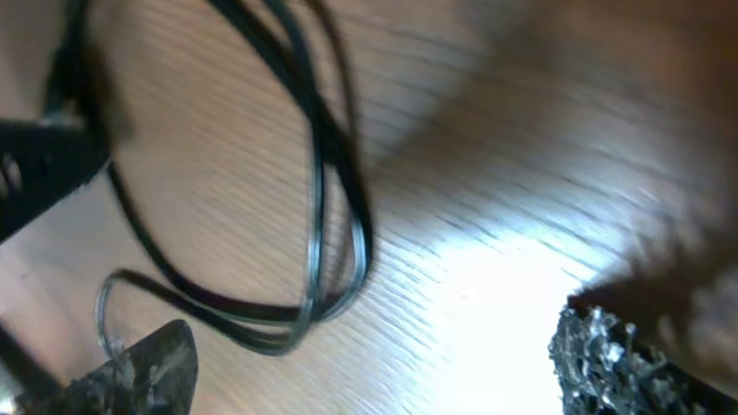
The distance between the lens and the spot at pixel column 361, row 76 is 10.0cm.
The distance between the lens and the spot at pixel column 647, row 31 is 6.8cm.
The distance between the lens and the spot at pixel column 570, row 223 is 8.7cm.
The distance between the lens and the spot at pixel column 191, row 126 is 14.2cm.
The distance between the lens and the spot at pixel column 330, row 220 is 12.4cm.
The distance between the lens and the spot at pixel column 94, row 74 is 16.2cm.
